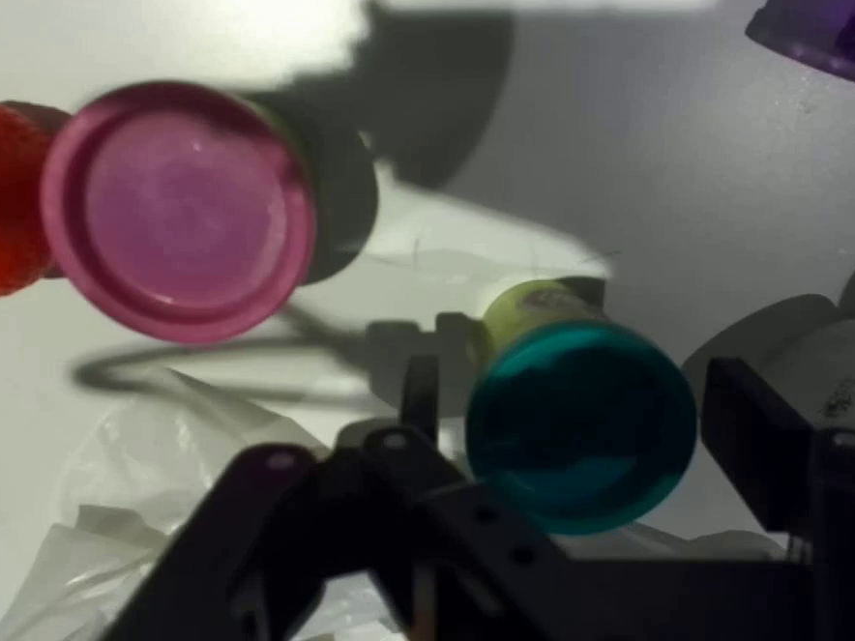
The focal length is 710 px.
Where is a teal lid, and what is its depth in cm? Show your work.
Pixel: (581, 412)
Edges: (497, 357), (670, 492)
Apparent size = sqrt((670 - 497)^2 + (492 - 357)^2) = 219 px
Actual size ≈ 4.9 cm
Distance from the camera = focal length * actual size / apparent size = 710 * 4.9 / 219 = 15.9 cm
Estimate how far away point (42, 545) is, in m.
0.202
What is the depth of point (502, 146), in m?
0.187
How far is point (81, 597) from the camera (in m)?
0.180
